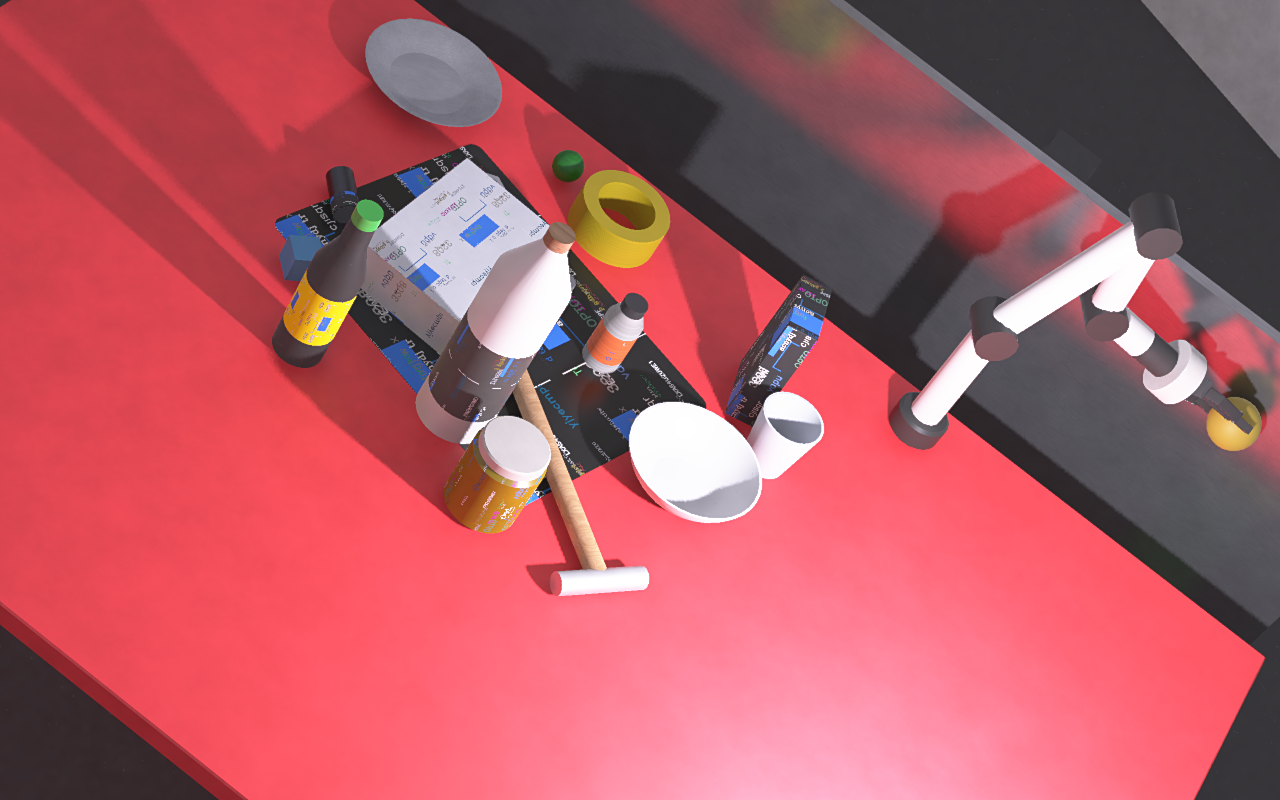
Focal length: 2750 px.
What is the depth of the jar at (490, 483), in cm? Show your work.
Physical span: about 13.1 cm
Endpoints: (463, 524), (530, 424)
Span in the image = sqrt((530 - 463)^2 + (524 - 424)^2) = 120 px
Distance = focal length * physical span / span in the image = 2750 * 13.1 / 120 = 300.2 cm
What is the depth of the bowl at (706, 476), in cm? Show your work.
Physical span: about 16.4 cm
Endpoints: (642, 412), (743, 513)
Span in the image = sqrt((743 - 642)^2 + (513 - 412)^2) = 143 px
Distance = focal length * physical span / span in the image = 2750 * 16.4 / 143 = 315.4 cm
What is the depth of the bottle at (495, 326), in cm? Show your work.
Physical span: about 8.6 cm
Endpoints: (468, 309), (536, 352)
Span in the image = sqrt((536 - 468)^2 + (352 - 309)^2) = 80 px
Distance = focal length * physical span / span in the image = 2750 * 8.6 / 80 = 295.6 cm
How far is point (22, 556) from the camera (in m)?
2.701
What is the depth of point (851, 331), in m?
3.638
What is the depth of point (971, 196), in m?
3.438
